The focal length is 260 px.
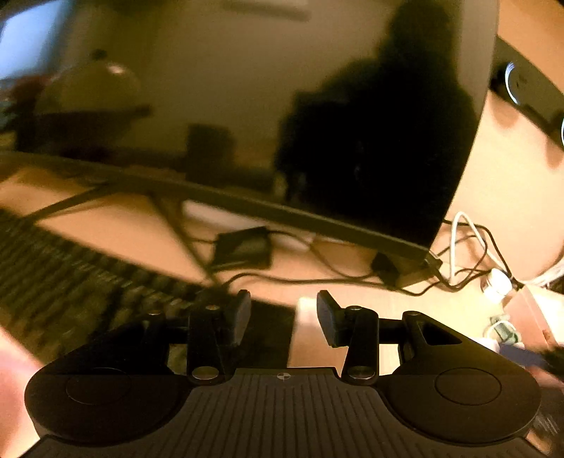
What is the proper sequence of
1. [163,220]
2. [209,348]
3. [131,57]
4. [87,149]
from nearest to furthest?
[209,348] < [131,57] < [87,149] < [163,220]

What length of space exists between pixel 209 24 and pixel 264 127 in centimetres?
10.3

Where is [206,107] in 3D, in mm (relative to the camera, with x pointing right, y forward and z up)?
(-66, 197, 103)

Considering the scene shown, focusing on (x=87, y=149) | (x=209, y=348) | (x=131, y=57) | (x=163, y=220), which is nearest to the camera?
(x=209, y=348)

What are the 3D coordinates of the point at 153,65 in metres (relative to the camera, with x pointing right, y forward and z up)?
(-0.116, 0.177, 0.146)

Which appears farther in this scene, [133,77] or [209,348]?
[133,77]

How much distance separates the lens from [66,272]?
182 millimetres

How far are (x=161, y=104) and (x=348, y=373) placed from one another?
0.780 feet

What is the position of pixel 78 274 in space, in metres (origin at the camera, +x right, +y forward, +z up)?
(-0.188, 0.184, -0.039)

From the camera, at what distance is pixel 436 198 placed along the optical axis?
0.212 metres

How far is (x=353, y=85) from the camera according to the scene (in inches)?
7.01

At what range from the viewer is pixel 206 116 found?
200 mm

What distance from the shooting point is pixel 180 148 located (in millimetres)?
216

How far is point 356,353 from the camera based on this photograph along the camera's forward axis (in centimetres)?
6.9

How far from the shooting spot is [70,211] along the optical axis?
29.2cm

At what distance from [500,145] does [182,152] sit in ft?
1.439

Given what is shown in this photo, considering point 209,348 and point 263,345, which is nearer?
point 209,348

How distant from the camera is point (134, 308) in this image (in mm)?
178

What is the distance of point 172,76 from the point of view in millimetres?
183

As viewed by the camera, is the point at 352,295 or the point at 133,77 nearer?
the point at 133,77

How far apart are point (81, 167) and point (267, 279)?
10.12 inches

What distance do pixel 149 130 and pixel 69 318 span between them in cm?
18.2

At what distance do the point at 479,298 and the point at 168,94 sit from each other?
19.05 inches
